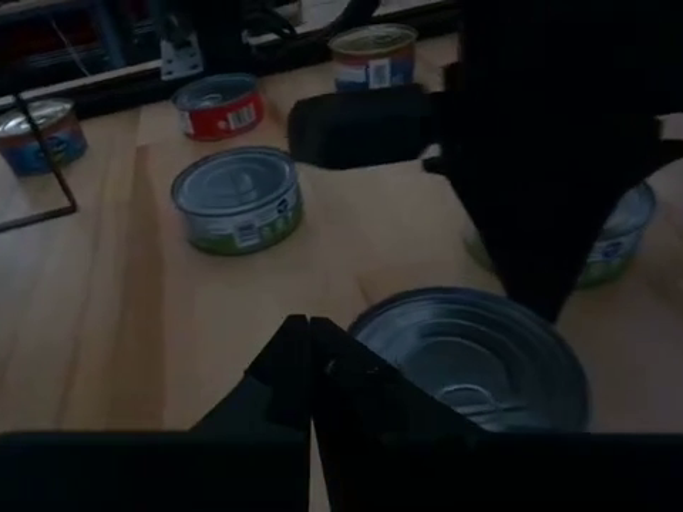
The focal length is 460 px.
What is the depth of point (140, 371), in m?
0.229
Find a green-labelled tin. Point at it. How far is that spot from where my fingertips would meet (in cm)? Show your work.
Where the fingertips would meet: pixel (317, 340), depth ≈ 11.0 cm
Green-labelled tin: pixel (235, 191), depth ≈ 28.7 cm
Forward = object depth - fingertip depth = 28.7 - 11.0 = 17.7 cm
Right of the fingertips ≈ -3.5 cm
Down from the fingertips ≈ -6.2 cm
Distance = sqrt(forward^2 + right^2 + down^2) = sqrt(17.7^2 + (-3.5)^2 + (-6.2)^2) = 19.1 cm
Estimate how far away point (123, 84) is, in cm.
54.8
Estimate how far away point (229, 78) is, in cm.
45.5
